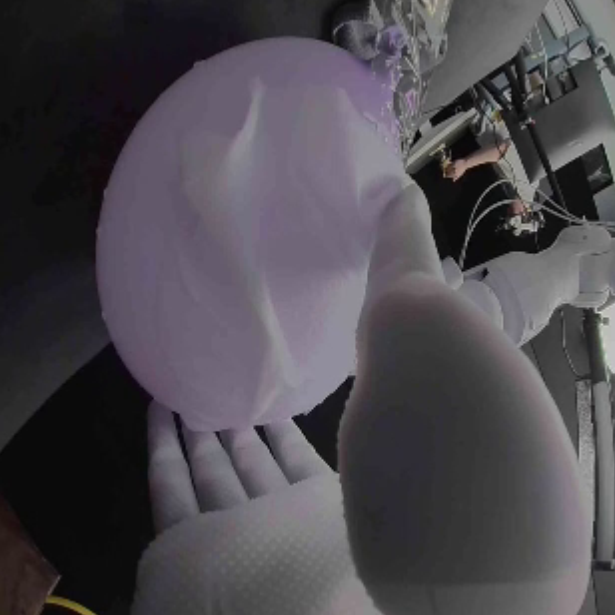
Could you estimate how far the spot at pixel (x=598, y=352) is from the camera? A rough figure will do.
Answer: About 387 mm.
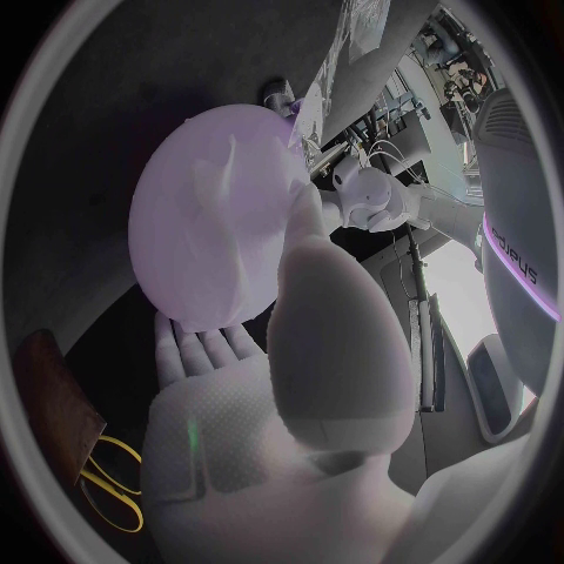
Could you estimate how far the spot at pixel (x=168, y=229) is from the camera? A rough figure will do.
Answer: About 80 mm.
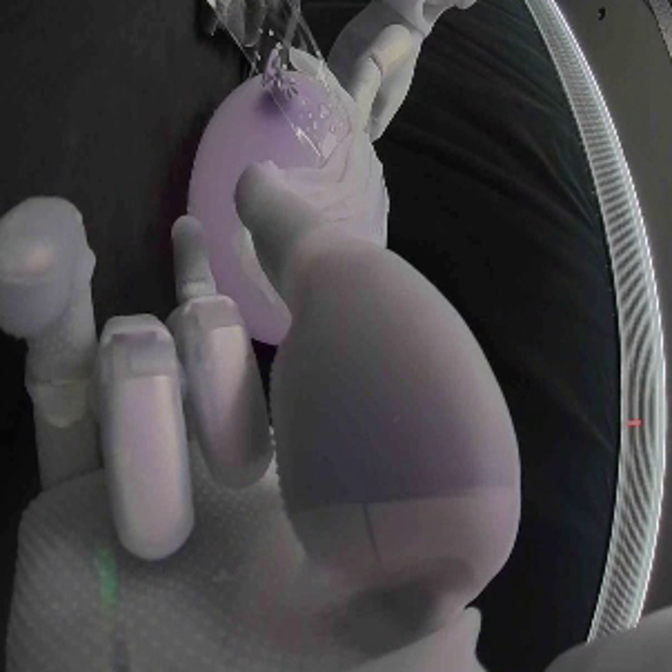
Could you estimate how far the spot at pixel (x=116, y=34) is from the camera? A rough figure will do.
Answer: About 73 mm.
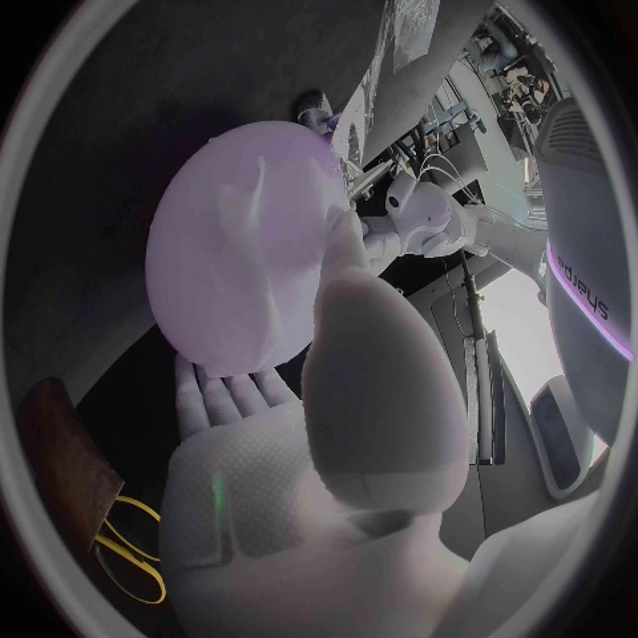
Could you estimate how far the spot at pixel (x=456, y=359) is from the camera? A rough figure will do.
Answer: About 1464 mm.
